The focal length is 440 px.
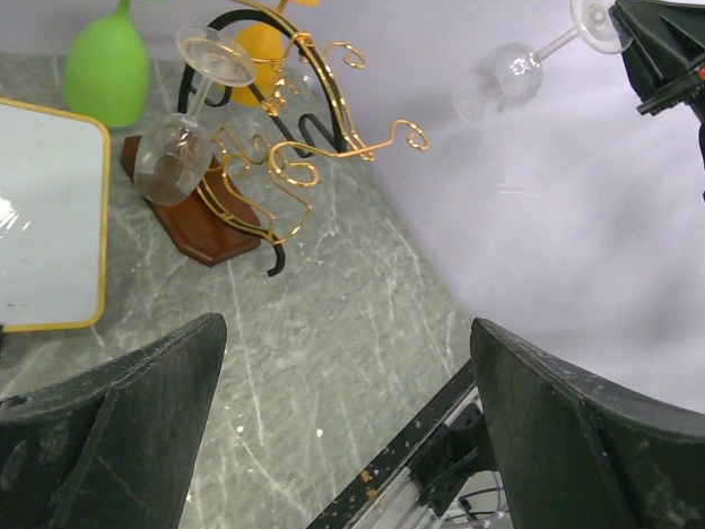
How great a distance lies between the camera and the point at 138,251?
0.54 meters

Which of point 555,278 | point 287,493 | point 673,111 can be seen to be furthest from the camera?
point 555,278

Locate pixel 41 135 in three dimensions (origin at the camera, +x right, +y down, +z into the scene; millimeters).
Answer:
(-292, -122, 411)

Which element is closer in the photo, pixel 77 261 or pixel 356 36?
pixel 77 261

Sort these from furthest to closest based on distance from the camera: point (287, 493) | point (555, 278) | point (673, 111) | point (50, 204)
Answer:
1. point (555, 278)
2. point (673, 111)
3. point (287, 493)
4. point (50, 204)

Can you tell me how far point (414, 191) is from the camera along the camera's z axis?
3.011ft

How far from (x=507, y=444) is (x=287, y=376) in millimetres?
491

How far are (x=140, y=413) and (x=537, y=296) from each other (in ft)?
2.71

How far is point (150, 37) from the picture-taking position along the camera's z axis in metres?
0.69

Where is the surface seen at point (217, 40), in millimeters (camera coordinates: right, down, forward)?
(-117, -194, 381)

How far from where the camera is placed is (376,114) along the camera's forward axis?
0.92 metres

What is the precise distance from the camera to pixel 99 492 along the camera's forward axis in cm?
7.5

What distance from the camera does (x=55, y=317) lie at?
1.397 feet

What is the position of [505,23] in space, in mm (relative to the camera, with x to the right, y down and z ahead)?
(250, -393, 720)

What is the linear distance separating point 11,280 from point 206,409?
38.4 cm

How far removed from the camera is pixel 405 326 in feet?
2.48

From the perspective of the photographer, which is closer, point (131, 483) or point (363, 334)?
point (131, 483)

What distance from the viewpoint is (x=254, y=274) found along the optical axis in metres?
0.63

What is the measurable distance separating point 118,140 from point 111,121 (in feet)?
0.40

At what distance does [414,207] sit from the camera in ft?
3.05

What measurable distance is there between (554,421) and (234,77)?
36.8 cm

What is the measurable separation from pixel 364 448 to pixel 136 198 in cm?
44.7

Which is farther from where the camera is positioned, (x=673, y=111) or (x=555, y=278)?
(x=555, y=278)
